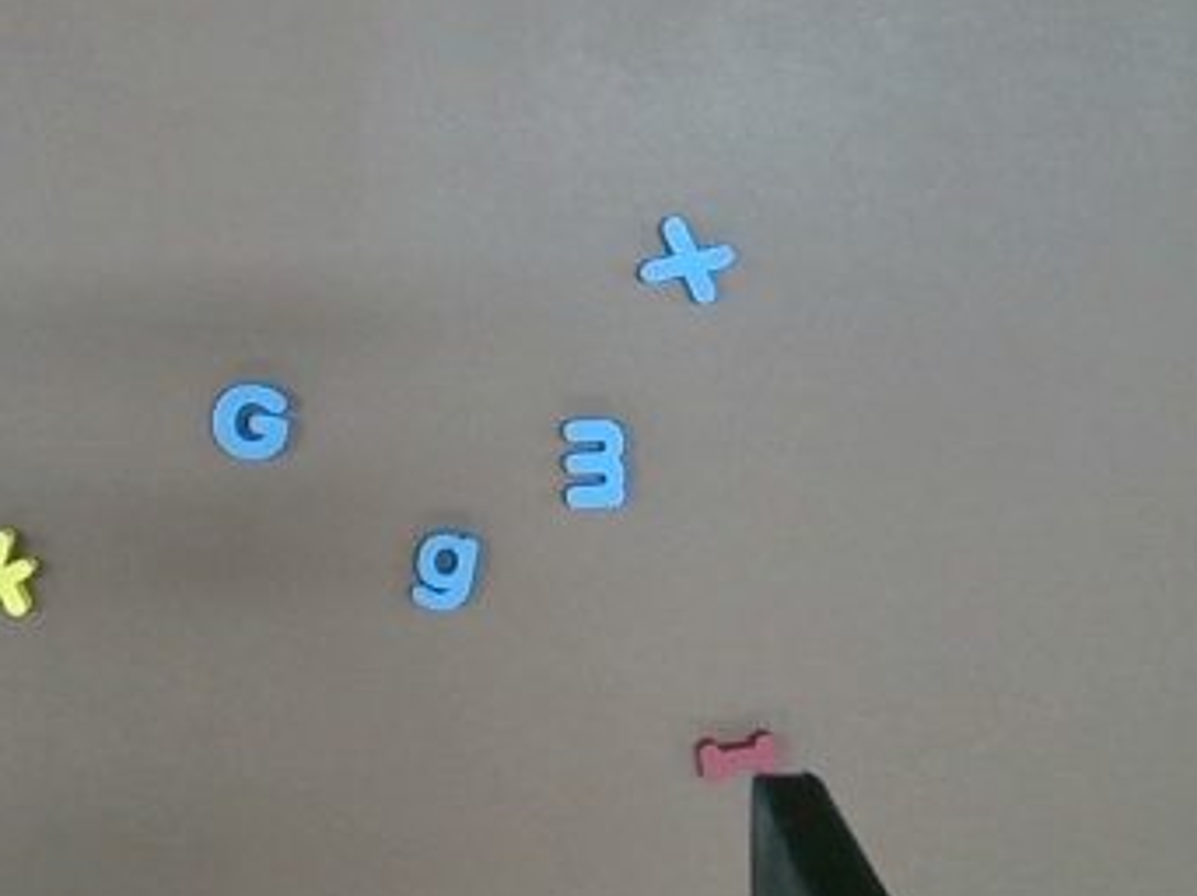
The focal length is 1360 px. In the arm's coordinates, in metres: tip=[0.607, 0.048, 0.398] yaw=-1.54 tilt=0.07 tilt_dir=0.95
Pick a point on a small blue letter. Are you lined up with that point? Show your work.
Small blue letter: at (253, 414)
Going straight down, the gripper lands at: (465, 380)
Error right in the picture: about -0.088 m
Error up in the picture: about -0.013 m
Picture right, in the arm's axes = (cos(yaw), sin(yaw)) = (cos(-1.54), sin(-1.54)) = (0.031, -1.000)
Picture up, in the arm's axes = (-sin(yaw), cos(yaw)) = (1.000, 0.031)
Move = error right * picture right + error up * picture up = -0.088 * (0.031, -1.000) + (-0.013) * (1.000, 0.031) = (-0.016, 0.088) m
Goal = tip + move = (0.607, 0.048) + (-0.016, 0.088) = (0.591, 0.136) m
Distance to move = sqrt((-0.016)^2 + 0.088^2) = 0.089 m
Lined up (within 0.02 m)? 0.089 >= 0.02, so no
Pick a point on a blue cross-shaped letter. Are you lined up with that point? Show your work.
Blue cross-shaped letter: at (691, 264)
Going straight down, the gripper lands at: (465, 380)
Error right in the picture: about 0.092 m
Error up in the picture: about 0.046 m
Picture right, in the arm's axes = (cos(yaw), sin(yaw)) = (cos(-1.54), sin(-1.54)) = (0.031, -1.000)
Picture up, in the arm's axes = (-sin(yaw), cos(yaw)) = (1.000, 0.031)
Move = error right * picture right + error up * picture up = 0.092 * (0.031, -1.000) + 0.046 * (1.000, 0.031) = (0.049, -0.091) m
Goal = tip + move = (0.607, 0.048) + (0.049, -0.091) = (0.656, -0.043) m
Distance to move = sqrt(0.049^2 + (-0.091)^2) = 0.103 m
Lined up (within 0.02 m)? 0.103 >= 0.02, so no
